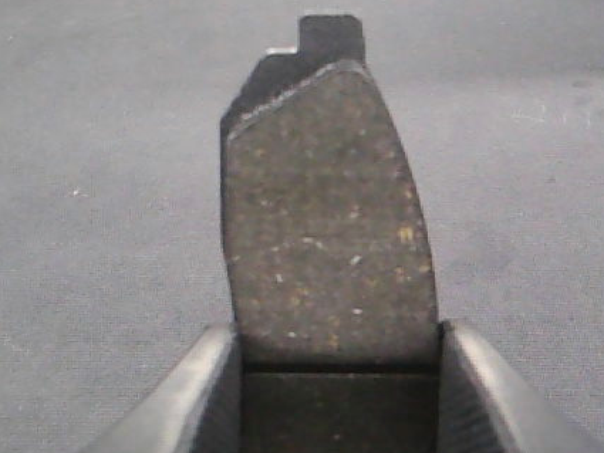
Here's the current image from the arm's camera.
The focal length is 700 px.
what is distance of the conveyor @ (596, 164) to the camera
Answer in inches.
roughly 20.8 in
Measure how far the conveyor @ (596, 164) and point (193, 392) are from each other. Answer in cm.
roughly 49.7 cm
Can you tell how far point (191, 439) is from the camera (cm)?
roughly 8.8 cm
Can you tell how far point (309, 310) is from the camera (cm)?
roughly 12.1 cm
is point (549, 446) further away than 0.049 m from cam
yes
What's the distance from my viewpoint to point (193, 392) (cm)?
roughly 9.9 cm
